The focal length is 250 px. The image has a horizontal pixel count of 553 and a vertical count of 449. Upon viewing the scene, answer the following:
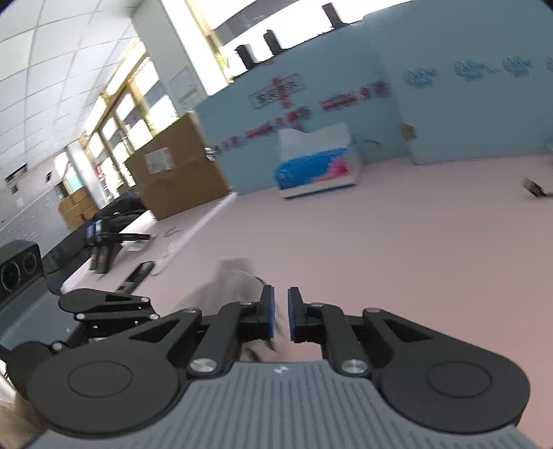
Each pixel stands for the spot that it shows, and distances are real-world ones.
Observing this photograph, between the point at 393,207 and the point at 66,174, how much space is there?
6.009 meters

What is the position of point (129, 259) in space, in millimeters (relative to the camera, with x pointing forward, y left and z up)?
(700, 464, -92)

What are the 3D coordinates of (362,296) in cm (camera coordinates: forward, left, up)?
(22.8, -7.8, -6.3)

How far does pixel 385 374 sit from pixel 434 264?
0.207 m

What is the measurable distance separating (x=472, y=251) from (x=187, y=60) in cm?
252.3

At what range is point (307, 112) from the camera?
508mm

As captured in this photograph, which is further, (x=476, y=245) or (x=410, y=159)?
(x=410, y=159)

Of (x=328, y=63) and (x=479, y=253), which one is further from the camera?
(x=328, y=63)

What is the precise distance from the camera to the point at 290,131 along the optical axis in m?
0.519

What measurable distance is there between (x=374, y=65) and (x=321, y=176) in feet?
0.808

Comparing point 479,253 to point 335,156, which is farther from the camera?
point 335,156

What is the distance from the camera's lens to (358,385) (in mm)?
46

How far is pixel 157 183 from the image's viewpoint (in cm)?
86.6

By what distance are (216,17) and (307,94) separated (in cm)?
289.3

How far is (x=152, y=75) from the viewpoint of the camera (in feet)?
9.059

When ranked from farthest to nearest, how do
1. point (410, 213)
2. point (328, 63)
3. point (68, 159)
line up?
point (68, 159) > point (328, 63) > point (410, 213)

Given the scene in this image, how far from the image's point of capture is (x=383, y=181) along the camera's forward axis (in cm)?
41.3

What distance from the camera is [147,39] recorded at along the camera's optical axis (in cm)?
182.3

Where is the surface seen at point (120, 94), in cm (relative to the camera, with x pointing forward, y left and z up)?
(298.7, 242.6, 207.8)

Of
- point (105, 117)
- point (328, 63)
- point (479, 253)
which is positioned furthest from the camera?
point (105, 117)

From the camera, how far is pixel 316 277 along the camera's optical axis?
0.282m

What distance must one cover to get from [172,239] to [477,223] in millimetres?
670

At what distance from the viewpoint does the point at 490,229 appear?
0.205 meters
